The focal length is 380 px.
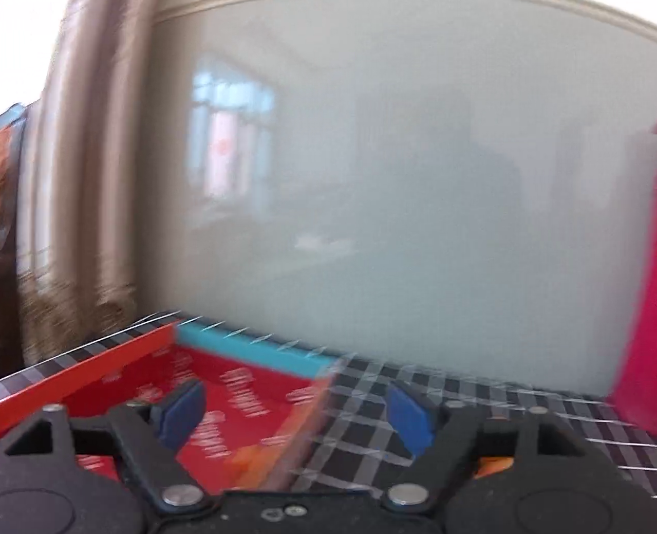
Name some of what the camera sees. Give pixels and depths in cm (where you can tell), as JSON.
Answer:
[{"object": "orange fruit", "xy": [247, 462]}, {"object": "red tray", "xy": [249, 398], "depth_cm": 34.6}]

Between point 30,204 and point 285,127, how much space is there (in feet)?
1.441

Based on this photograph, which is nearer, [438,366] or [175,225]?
[438,366]

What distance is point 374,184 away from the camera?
50.8cm

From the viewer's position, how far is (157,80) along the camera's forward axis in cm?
59.3

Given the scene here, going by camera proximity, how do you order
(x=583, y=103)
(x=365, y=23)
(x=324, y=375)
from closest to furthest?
(x=324, y=375), (x=583, y=103), (x=365, y=23)

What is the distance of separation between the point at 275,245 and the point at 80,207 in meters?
0.334

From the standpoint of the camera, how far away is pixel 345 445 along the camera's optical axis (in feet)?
0.972

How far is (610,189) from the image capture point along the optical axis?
0.406 m

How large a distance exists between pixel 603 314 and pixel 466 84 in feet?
1.186

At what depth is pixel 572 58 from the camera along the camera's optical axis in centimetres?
39.5

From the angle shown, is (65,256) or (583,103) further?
(65,256)

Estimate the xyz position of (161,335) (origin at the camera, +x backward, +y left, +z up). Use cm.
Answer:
(-34.2, 16.1, -6.6)

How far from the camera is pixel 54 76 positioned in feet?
1.505

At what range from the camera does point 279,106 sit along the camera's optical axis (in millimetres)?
533

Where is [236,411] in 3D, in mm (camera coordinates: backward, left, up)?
(-321, 83, -131)

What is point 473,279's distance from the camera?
0.481 meters

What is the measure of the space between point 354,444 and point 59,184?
559mm
